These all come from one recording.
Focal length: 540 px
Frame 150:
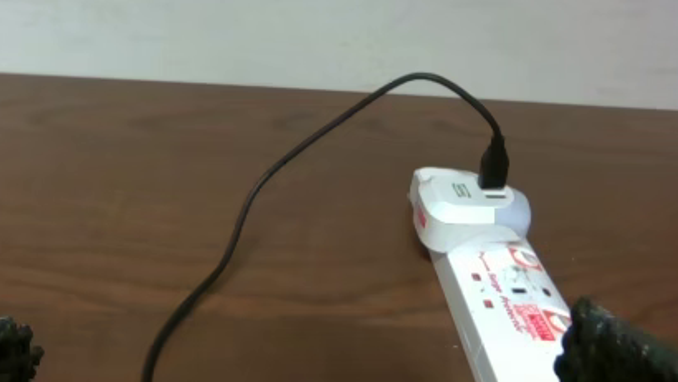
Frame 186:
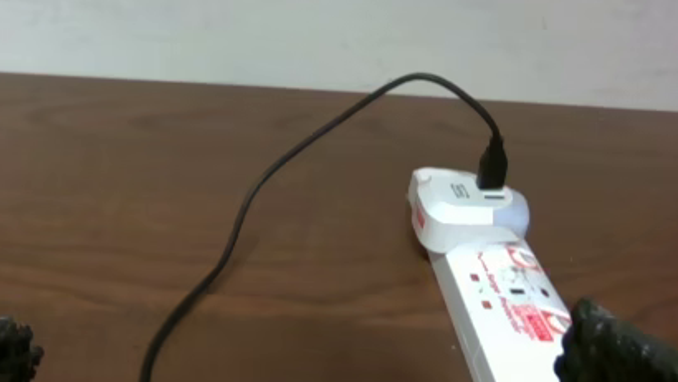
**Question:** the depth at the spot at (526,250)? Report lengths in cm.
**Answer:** 35.6 centimetres from the camera.

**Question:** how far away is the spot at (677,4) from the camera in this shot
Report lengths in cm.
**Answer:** The depth is 60.6 centimetres.

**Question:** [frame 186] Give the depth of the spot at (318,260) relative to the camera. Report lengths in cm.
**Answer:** Maybe 37.1 centimetres.

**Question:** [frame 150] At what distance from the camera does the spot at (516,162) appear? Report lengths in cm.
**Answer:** 51.0 centimetres, roughly.

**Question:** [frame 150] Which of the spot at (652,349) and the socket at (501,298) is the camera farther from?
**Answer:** The socket at (501,298) is farther.

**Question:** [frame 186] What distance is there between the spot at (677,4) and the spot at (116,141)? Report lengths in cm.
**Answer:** approx 60.1 centimetres

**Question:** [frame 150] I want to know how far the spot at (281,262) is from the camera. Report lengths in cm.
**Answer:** I'd estimate 36.5 centimetres.

